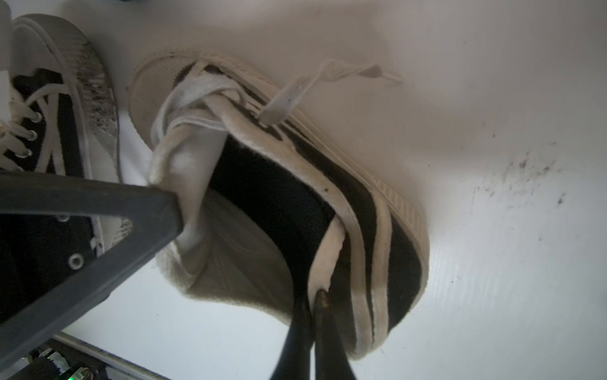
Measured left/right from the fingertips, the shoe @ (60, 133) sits 22 centimetres left.
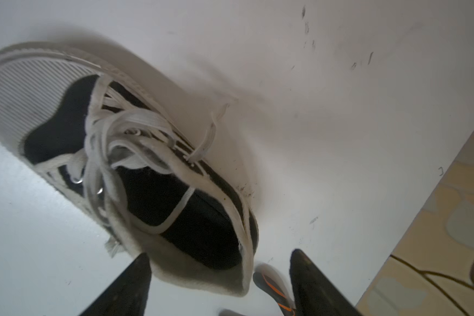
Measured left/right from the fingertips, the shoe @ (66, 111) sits 11 centimetres left.
